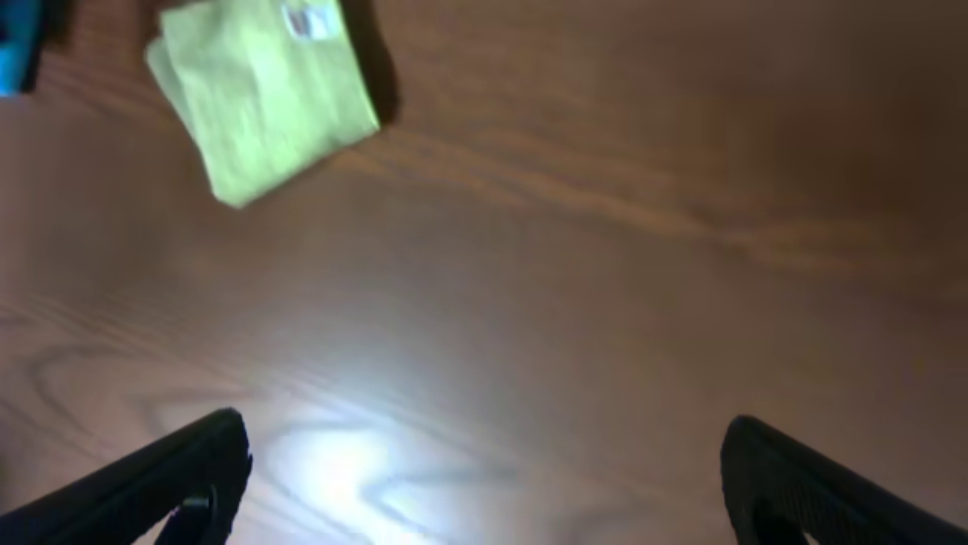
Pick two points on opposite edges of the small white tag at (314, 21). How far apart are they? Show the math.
True size ≈ 3.9 cm
Endpoints: (286, 23), (341, 21)
Size in pixels = √((341 − 286)² + (23 − 21)²) = 55 px
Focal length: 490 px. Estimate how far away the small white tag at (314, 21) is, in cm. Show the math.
Distance = focal length × true size ÷ size in pixels = 490 × 3.9 ÷ 55 = 34.7 cm
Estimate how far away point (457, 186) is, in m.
0.358
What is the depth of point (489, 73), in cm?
36.3
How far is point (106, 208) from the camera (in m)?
0.403
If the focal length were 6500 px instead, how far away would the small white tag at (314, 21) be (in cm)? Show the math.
Distance = focal length × true size ÷ size in pixels = 6500 × 3.9 ÷ 55 = 460.9 cm
